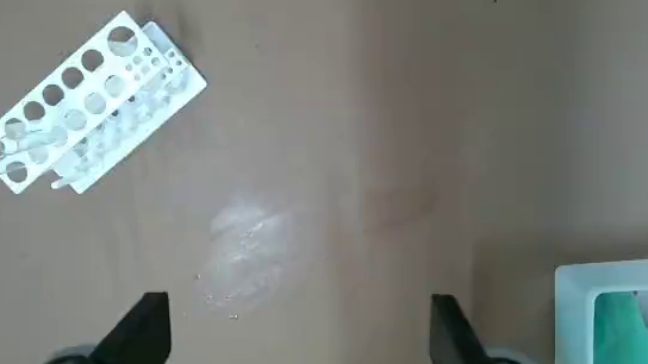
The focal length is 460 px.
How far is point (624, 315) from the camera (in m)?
0.605
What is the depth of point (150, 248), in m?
0.608
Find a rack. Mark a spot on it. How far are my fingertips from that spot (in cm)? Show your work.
Where the fingertips would meet: at (302, 302), depth ≈ 15.6 cm
Rack: at (87, 115), depth ≈ 48.2 cm
Forward = object depth - fingertip depth = 48.2 - 15.6 = 32.6 cm
Right of the fingertips ≈ -24.3 cm
Down from the fingertips ≈ -8.9 cm
Total distance = √(forward² + right² + down²) = √(32.6² + (-24.3)² + (-8.9)²) = 41.6 cm
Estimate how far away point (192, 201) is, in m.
0.598
